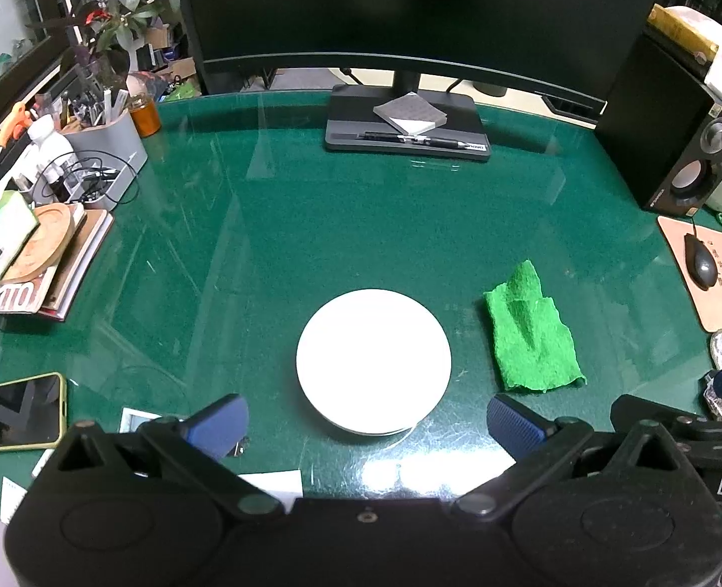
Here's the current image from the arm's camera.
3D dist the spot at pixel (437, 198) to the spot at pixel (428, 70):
6 in
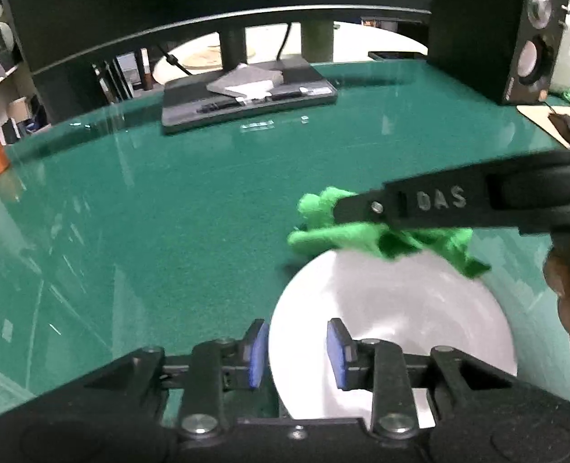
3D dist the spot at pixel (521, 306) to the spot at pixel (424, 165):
6 in
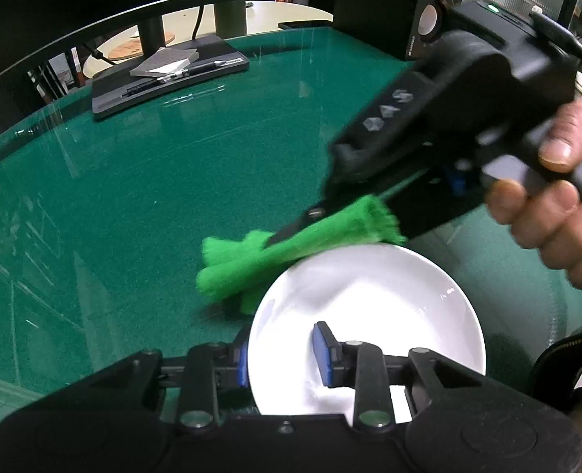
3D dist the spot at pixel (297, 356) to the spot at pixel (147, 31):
19 in
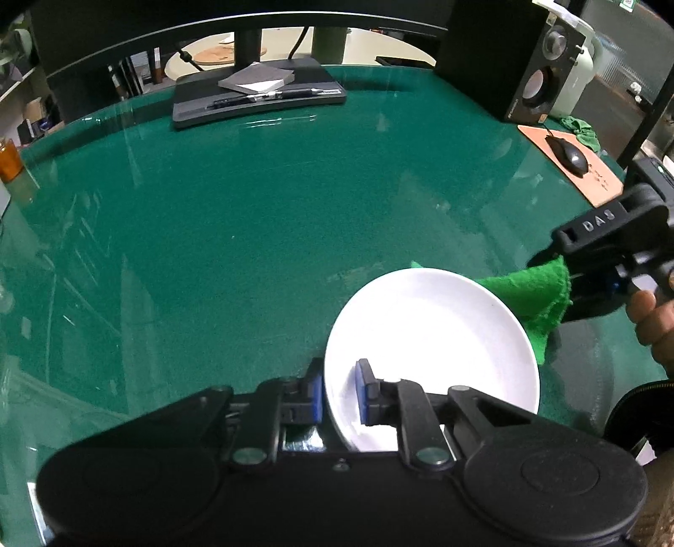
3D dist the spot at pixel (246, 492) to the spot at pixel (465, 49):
24 in
